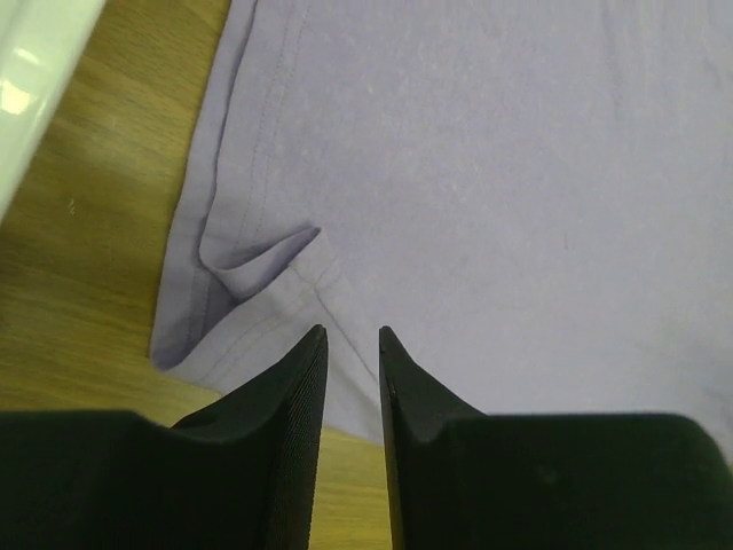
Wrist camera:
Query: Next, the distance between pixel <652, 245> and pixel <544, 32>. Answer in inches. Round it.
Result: About 8in
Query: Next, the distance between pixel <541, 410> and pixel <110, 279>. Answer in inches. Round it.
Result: About 11in
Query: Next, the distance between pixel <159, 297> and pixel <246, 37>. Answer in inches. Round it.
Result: About 4in
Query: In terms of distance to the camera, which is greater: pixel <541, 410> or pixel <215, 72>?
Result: Pixel <541, 410>
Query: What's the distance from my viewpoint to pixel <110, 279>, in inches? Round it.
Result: About 6in
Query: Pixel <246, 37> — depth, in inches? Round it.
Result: About 7in
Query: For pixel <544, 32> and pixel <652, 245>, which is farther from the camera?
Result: Pixel <652, 245>
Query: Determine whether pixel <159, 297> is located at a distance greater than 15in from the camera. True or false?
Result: False
